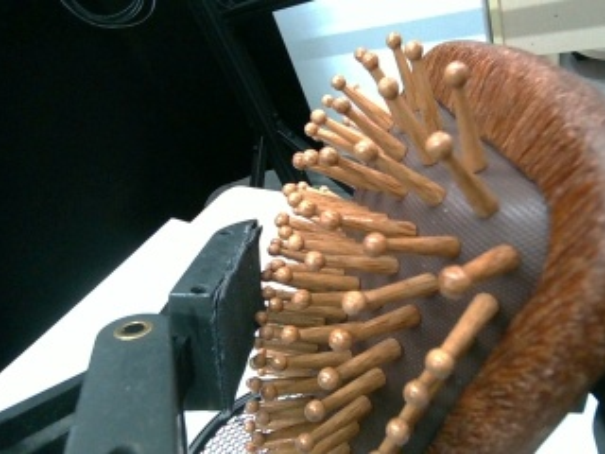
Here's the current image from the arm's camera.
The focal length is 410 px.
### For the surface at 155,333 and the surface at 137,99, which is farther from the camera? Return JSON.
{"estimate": "surface at 137,99"}

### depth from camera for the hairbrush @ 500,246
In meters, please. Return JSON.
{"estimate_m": 0.07}

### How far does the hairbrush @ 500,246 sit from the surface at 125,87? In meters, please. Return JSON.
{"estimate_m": 1.42}

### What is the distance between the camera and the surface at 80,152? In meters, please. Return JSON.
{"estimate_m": 1.24}

